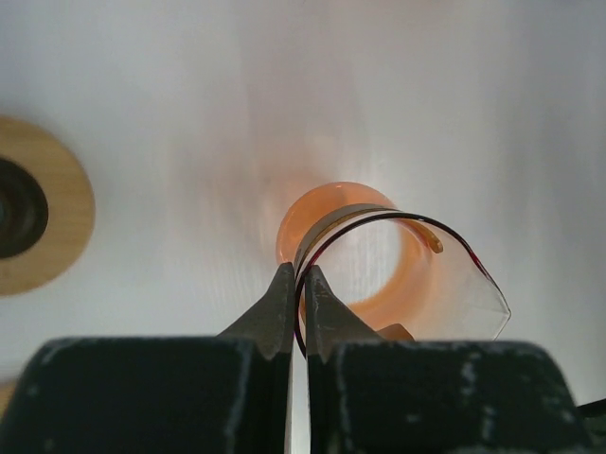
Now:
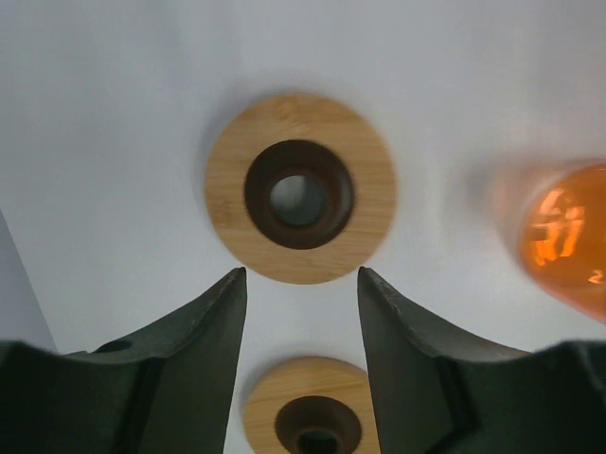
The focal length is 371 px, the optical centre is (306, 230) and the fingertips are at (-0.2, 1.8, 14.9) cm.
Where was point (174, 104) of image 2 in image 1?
out of view
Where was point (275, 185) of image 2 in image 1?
out of view
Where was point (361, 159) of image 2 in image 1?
[49, 172]
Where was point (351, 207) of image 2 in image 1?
[44, 218]
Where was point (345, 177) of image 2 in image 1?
[28, 190]
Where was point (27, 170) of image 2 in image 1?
out of view
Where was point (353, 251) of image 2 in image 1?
[54, 258]
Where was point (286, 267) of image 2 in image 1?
out of view
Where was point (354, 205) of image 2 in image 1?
[48, 215]
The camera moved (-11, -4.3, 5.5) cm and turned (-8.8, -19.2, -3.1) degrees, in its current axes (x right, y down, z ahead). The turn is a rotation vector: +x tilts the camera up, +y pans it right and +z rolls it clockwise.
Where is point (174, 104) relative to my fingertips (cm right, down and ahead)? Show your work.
Same point in image 1: out of view, so can't triangulate
Depth ≈ 22.5 cm
Right of the camera = (x − centre x) × depth ÷ focal length = (174 − 306) × 22.5 ÷ 371 = -8.0 cm
Down from the camera = (y − centre y) × depth ÷ focal length = (104 − 230) × 22.5 ÷ 371 = -7.6 cm
From the fingertips = (right, down, depth) − fingertips = (-8.0, -7.6, 22.5) − (-0.2, 1.8, 14.9) = (-7.8, -9.4, 7.6) cm
Between the fingers? no
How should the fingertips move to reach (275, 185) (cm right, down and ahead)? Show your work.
Same point in image 1: out of view, so can't triangulate
Depth ≈ 22.1 cm
Right of the camera = (x − centre x) × depth ÷ focal length = (275 − 306) × 22.1 ÷ 371 = -1.8 cm
Down from the camera = (y − centre y) × depth ÷ focal length = (185 − 230) × 22.1 ÷ 371 = -2.7 cm
From the fingertips = (right, down, depth) − fingertips = (-1.8, -2.7, 22.1) − (-0.2, 1.8, 14.9) = (-1.6, -4.5, 7.2) cm
Between the fingers? no
